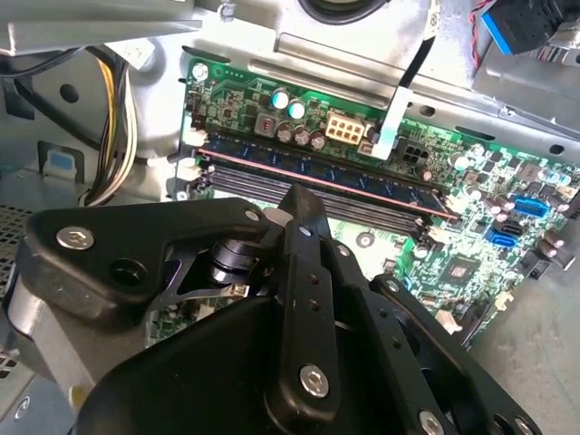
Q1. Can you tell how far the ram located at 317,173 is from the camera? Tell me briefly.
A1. It's about 18.2 cm away.

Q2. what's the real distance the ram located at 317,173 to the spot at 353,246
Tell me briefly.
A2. Best guess: 7.2 cm.

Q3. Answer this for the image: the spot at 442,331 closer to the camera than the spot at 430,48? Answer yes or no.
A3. yes

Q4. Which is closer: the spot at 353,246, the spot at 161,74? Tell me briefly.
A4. Pretty sure it's the spot at 161,74.

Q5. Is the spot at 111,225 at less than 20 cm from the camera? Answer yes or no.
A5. yes

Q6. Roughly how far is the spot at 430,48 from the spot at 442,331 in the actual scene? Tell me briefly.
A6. ~14.2 cm

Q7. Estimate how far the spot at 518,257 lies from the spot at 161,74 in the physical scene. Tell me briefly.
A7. Looks like 25.2 cm.

